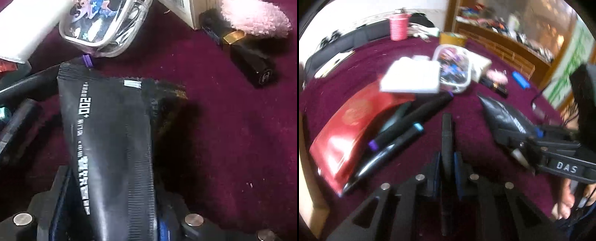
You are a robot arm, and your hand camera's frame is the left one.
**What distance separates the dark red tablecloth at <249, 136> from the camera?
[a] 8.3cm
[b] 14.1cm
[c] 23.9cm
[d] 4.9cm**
b

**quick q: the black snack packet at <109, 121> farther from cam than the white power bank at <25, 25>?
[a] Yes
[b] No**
b

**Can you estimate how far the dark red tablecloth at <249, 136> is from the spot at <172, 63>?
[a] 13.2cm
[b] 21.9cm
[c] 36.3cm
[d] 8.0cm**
d

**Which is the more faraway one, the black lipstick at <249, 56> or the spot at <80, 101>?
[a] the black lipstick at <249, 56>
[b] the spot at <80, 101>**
a

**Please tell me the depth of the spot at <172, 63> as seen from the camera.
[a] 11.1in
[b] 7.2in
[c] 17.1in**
b

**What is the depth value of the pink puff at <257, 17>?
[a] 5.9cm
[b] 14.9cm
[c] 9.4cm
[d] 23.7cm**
b

